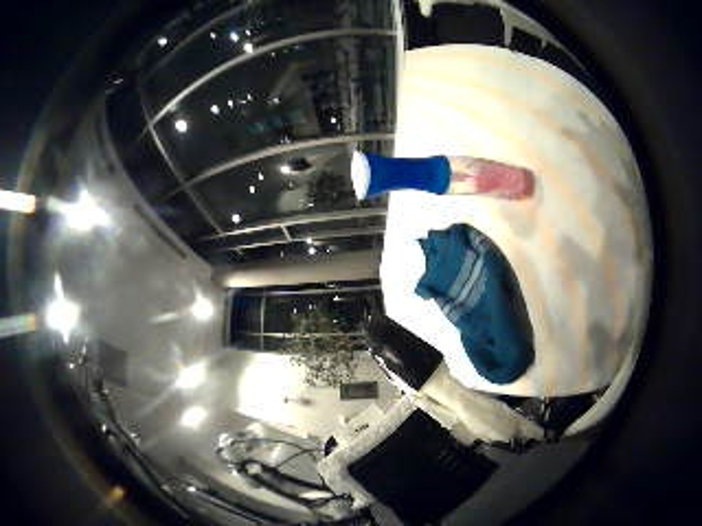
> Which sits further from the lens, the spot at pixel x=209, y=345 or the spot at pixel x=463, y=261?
The spot at pixel x=209, y=345
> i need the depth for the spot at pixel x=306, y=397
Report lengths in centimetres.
Roughly 250cm
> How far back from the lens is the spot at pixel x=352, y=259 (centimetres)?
Roughly 295cm
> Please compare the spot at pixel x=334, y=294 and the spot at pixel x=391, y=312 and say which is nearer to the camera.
The spot at pixel x=391, y=312
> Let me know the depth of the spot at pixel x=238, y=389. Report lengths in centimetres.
Roughly 251cm
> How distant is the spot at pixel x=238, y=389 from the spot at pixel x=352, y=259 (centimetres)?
Roughly 371cm
